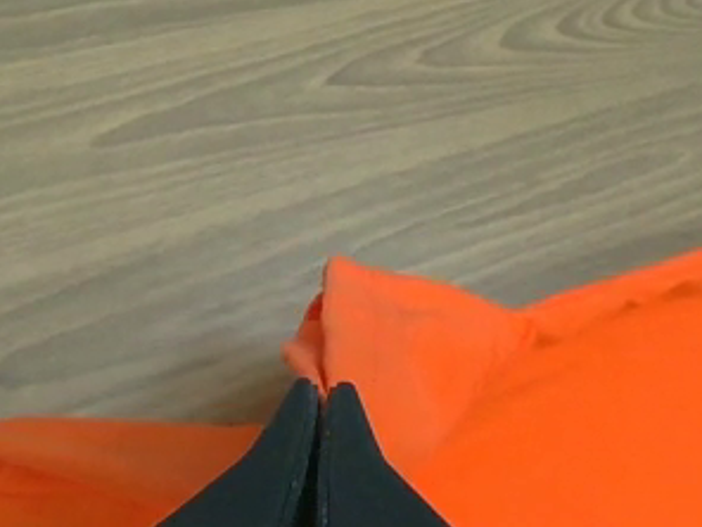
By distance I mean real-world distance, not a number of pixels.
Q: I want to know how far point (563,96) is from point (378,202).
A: 11.7 centimeters
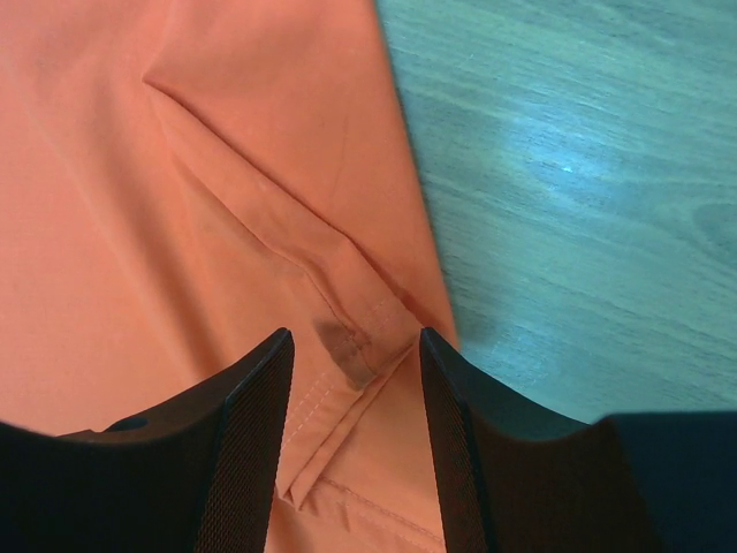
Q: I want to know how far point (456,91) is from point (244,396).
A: 11.8 centimeters
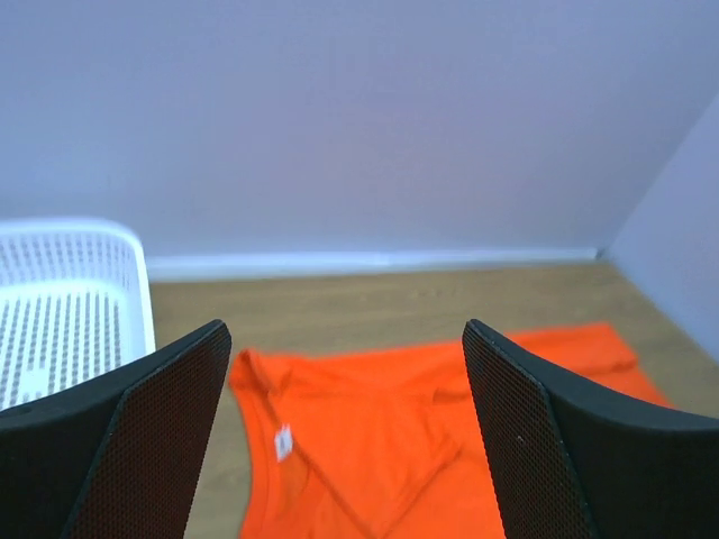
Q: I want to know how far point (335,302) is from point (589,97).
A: 48.1 centimeters
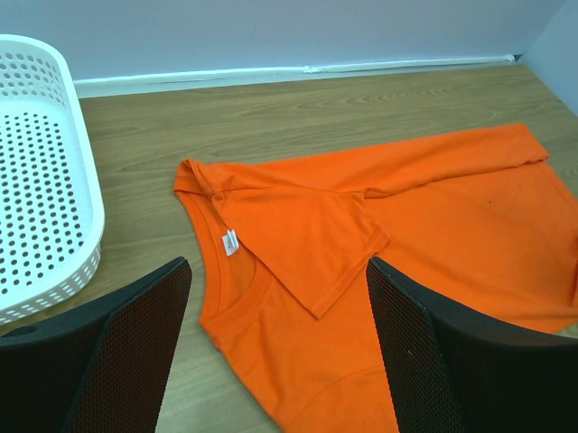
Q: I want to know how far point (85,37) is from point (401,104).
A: 51.3 centimeters
